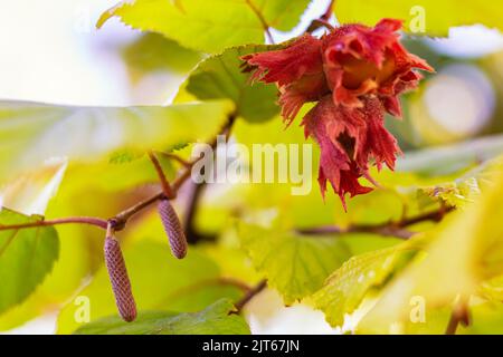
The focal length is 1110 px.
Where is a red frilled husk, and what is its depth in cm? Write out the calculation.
Location: (343, 95)
Opposite edges: (332, 32), (363, 191)
Apparent size = sqrt((363 - 332)**2 + (191 - 32)**2) = 162 px
Physical size ~ 5.0 cm
Distance from the camera = focal length * physical size / apparent size = 1110 * 5.0 / 162 = 34.3 cm
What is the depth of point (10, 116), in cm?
33.1
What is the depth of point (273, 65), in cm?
34.9
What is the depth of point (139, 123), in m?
0.33
